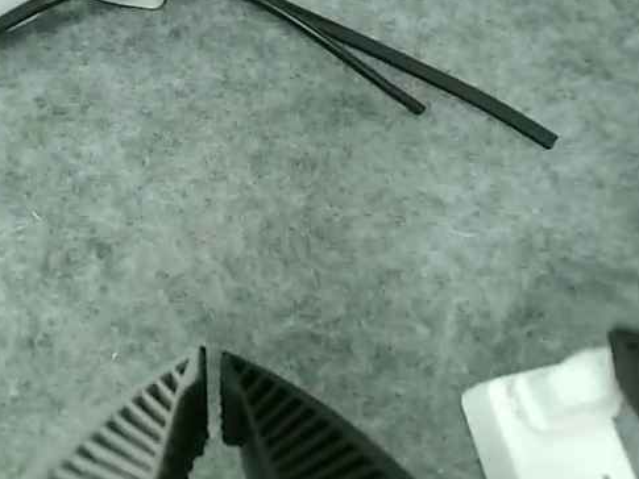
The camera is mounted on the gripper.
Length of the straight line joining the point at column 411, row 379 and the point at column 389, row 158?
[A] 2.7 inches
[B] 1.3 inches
A
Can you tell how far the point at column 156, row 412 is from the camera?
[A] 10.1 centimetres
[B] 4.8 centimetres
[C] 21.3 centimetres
A
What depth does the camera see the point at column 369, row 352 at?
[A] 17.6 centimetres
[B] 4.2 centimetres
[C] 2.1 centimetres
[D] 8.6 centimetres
A
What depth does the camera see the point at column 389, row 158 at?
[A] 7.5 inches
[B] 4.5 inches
A
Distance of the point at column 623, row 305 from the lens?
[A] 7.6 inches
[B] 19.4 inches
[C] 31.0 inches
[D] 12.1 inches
A
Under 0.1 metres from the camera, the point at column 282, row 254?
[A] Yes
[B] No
B
